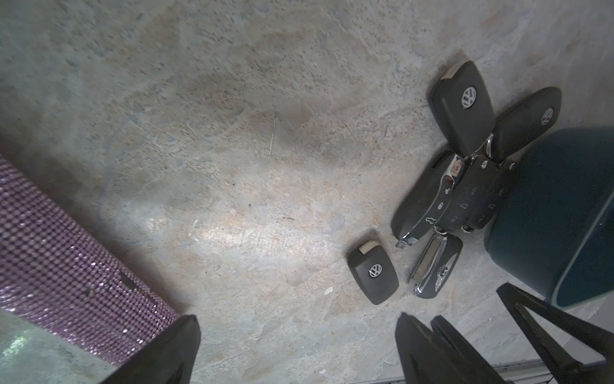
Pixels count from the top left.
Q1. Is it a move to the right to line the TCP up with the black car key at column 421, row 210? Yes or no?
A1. Yes

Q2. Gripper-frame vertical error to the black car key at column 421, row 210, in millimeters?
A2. 6 millimetres up

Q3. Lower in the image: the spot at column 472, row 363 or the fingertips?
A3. The spot at column 472, row 363

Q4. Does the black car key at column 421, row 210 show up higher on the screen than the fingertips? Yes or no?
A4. Yes

